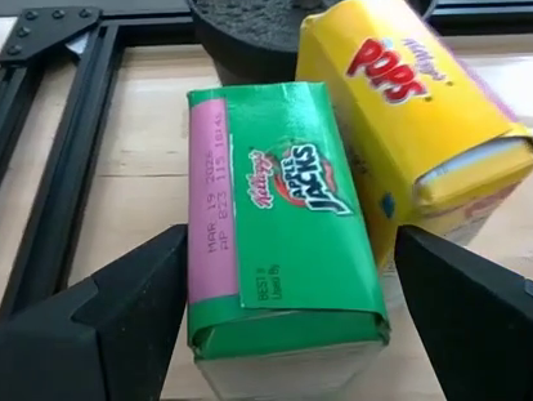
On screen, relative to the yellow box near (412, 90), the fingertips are lower.
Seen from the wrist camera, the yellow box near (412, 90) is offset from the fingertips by 3.0 centimetres to the right.
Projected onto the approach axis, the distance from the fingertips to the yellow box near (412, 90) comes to 1.6 centimetres.
